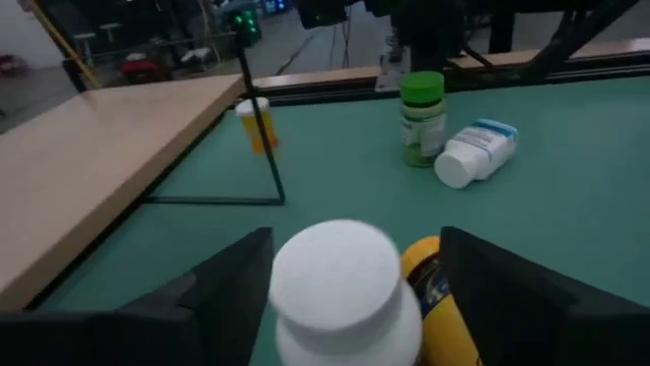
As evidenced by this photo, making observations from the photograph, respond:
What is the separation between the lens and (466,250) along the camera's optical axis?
0.09 m

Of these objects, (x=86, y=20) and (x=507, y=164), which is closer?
(x=507, y=164)

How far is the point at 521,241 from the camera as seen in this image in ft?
0.90

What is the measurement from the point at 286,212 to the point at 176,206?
0.15 metres

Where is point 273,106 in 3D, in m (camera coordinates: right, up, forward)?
(-0.097, 0.143, 0.592)

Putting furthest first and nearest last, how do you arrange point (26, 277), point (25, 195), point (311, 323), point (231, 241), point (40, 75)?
point (40, 75) → point (231, 241) → point (25, 195) → point (26, 277) → point (311, 323)

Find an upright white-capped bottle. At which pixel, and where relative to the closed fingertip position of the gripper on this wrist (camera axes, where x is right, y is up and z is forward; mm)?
[338,280], offset (-6, -15, 10)

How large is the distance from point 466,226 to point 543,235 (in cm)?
6.1

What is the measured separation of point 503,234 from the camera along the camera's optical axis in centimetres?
28.3

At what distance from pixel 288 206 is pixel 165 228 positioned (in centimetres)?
14.8

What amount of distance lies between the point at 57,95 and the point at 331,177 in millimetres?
4587

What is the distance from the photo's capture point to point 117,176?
7.21 inches

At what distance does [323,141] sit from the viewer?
0.46m

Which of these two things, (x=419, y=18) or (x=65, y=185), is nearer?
(x=65, y=185)

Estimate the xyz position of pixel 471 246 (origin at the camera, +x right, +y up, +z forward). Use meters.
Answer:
(0.038, -0.016, 0.087)

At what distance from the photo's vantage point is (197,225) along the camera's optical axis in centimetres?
37.2

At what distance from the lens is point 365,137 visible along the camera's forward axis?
17.68 inches

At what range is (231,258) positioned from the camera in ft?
0.27
